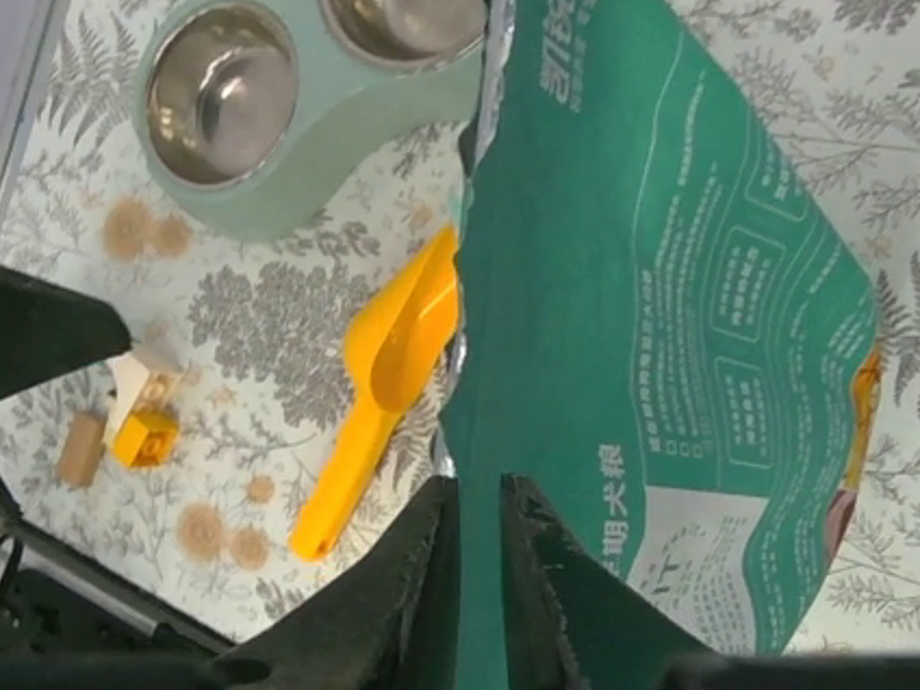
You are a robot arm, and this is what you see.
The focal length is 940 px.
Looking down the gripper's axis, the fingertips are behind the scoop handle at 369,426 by 24.6 centimetres.
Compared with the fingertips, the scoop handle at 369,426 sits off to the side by 6.6 centimetres left.
